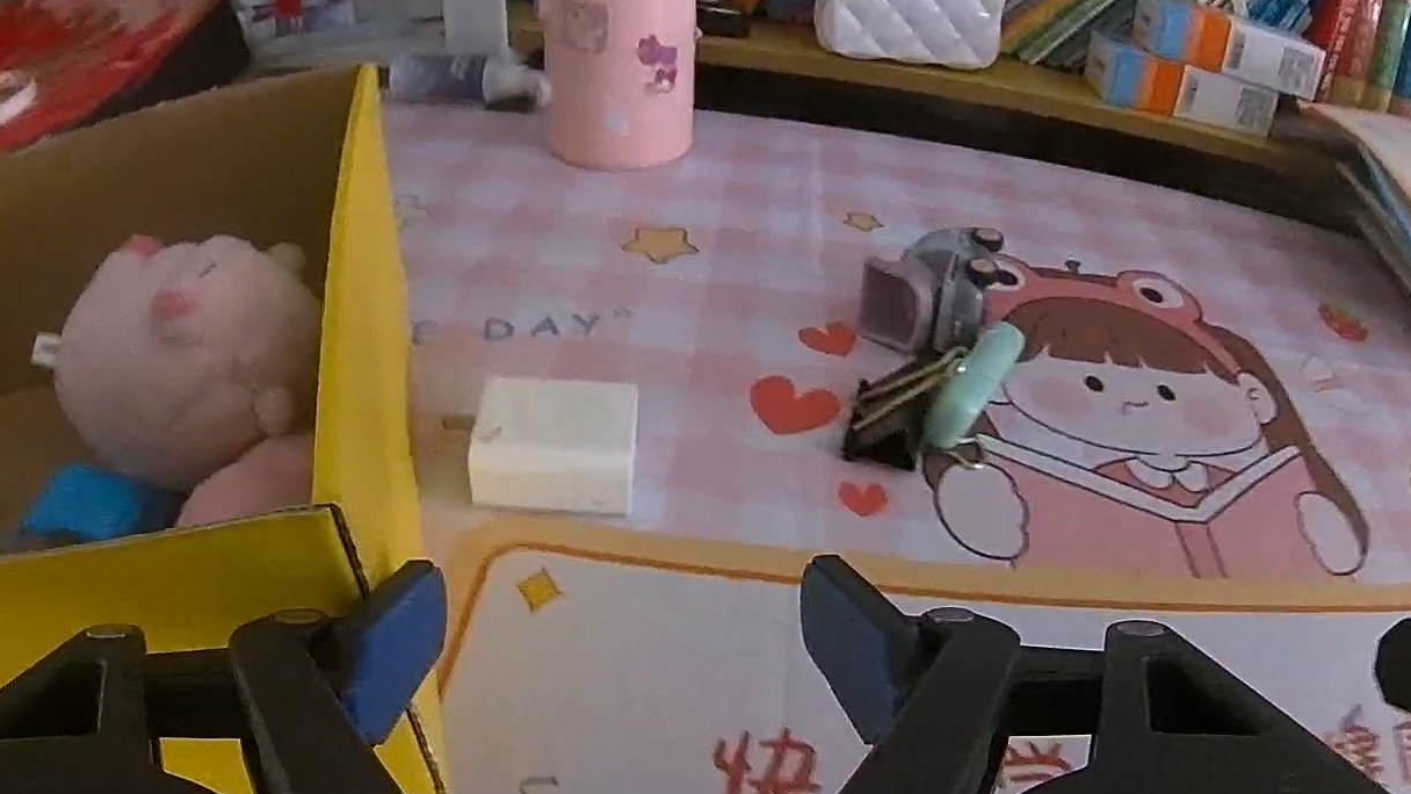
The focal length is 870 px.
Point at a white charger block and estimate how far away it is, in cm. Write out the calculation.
Pixel: (554, 446)
Endpoints: (469, 440), (634, 451)
Size in pixels = sqrt((634 - 469)^2 + (451 - 440)^2) = 165 px
Physical size: about 5.2 cm
Distance from the camera = focal length * physical size / size in pixels = 870 * 5.2 / 165 = 27.4 cm
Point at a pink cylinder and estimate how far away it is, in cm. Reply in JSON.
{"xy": [615, 17], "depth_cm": 42.5}
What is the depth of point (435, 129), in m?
0.530
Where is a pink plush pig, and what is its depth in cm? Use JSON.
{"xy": [186, 348], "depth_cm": 21.2}
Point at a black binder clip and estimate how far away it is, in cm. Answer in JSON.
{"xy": [888, 406], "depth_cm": 29.6}
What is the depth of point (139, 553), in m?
0.116
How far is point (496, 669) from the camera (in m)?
0.231
